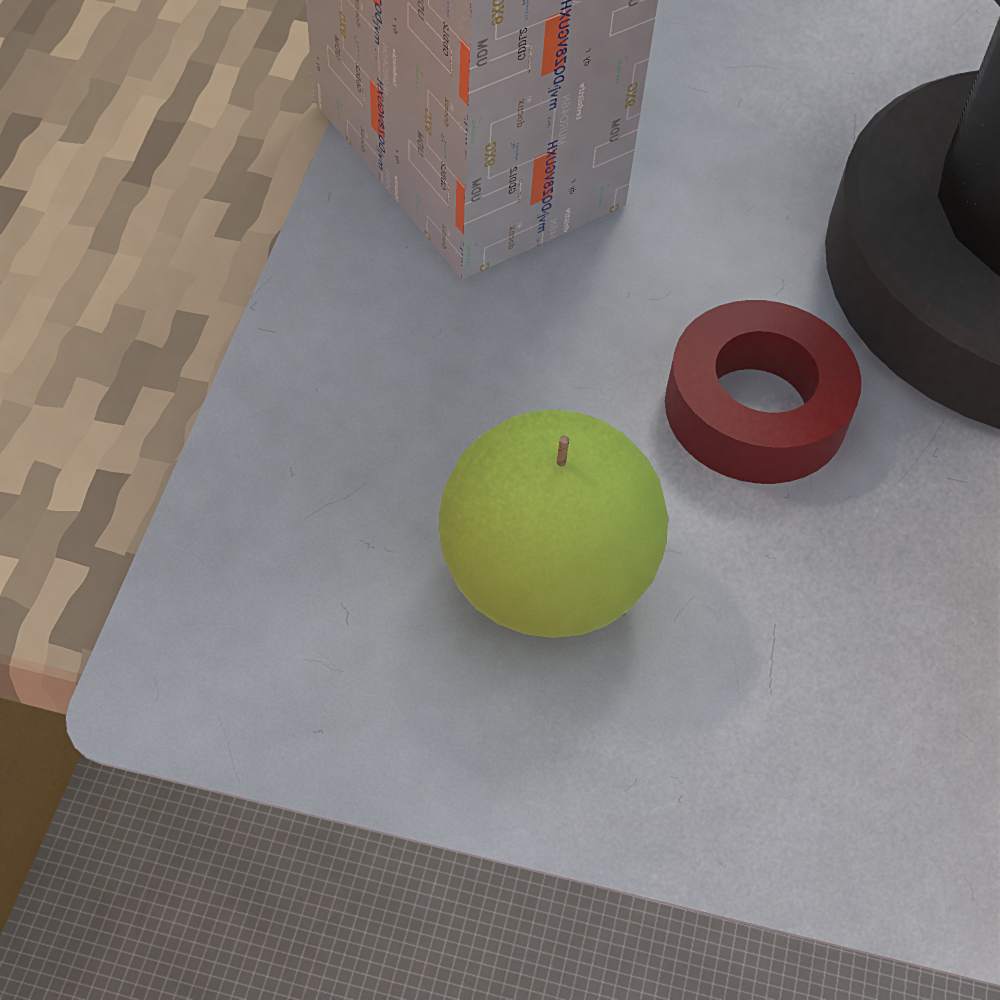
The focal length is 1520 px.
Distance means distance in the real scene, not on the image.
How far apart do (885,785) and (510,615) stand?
11.2 cm

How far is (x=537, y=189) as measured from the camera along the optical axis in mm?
492

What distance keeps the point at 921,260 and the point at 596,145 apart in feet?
0.360

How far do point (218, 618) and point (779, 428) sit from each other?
174mm

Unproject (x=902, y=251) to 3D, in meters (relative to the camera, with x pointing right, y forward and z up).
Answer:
(0.126, 0.474, 0.078)

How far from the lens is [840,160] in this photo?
0.546 metres

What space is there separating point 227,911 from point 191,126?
0.773 m

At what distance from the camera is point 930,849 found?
400 mm

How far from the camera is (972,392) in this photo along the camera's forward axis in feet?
1.537

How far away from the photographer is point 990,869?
1.306ft

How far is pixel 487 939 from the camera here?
116.1cm

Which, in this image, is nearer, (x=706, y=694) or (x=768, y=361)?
(x=706, y=694)

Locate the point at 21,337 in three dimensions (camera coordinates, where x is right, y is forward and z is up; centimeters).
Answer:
(-15.3, 48.5, 5.2)

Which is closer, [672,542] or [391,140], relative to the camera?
[672,542]

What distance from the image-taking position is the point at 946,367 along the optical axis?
0.467 metres

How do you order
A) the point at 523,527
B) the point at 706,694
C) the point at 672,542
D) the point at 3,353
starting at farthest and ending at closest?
the point at 3,353 > the point at 672,542 > the point at 706,694 > the point at 523,527

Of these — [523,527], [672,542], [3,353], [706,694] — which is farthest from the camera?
[3,353]

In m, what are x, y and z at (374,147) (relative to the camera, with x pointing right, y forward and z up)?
(-0.043, 0.519, 0.121)

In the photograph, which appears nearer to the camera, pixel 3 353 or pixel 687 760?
pixel 687 760

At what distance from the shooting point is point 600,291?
19.90 inches

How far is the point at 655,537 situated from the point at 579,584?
0.026 m

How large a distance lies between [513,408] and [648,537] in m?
0.094

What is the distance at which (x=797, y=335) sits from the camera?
47.3cm
